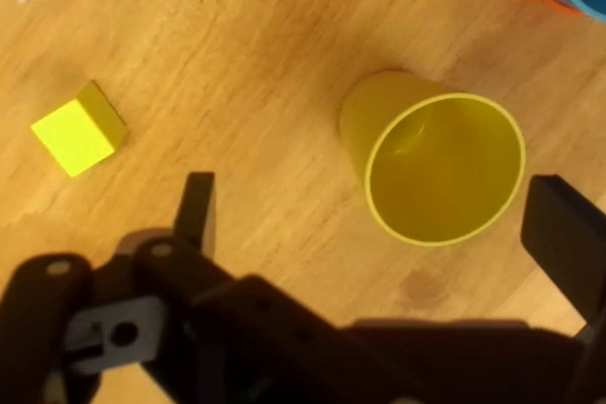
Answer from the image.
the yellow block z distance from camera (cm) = 29.1
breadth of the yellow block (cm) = 4.1
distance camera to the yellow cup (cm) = 32.3
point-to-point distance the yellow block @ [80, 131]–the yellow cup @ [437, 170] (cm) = 19.4
